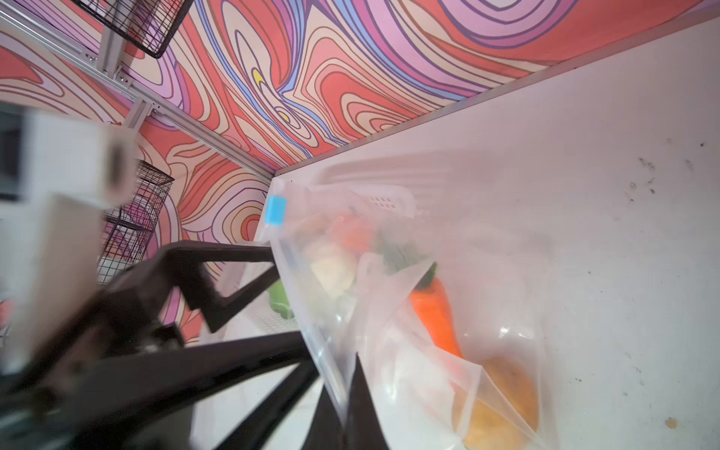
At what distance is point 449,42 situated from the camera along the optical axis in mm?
397

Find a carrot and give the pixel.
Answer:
(436, 315)

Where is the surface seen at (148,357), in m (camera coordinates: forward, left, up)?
(0.078, 0.061, -0.039)

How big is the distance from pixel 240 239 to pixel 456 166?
682 millimetres

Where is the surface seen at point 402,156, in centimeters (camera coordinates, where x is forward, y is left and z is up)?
(50.6, -11.5, 12.7)

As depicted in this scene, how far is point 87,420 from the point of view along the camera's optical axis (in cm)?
6.1

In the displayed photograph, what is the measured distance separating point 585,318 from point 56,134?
0.395 m

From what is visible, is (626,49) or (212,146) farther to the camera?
(212,146)

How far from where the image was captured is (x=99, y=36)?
52.6 centimetres

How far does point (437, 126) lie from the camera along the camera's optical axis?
0.475 meters

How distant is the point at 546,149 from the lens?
336 mm

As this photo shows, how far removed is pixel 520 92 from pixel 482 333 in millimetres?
344

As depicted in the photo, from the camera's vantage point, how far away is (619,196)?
27.2 centimetres

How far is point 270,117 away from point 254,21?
224 mm

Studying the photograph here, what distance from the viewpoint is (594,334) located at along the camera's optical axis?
9.74 inches

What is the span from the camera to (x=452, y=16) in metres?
0.366

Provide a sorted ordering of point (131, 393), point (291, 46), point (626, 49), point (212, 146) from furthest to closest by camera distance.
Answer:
point (212, 146) > point (291, 46) > point (626, 49) > point (131, 393)

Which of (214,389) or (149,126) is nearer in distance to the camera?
(214,389)
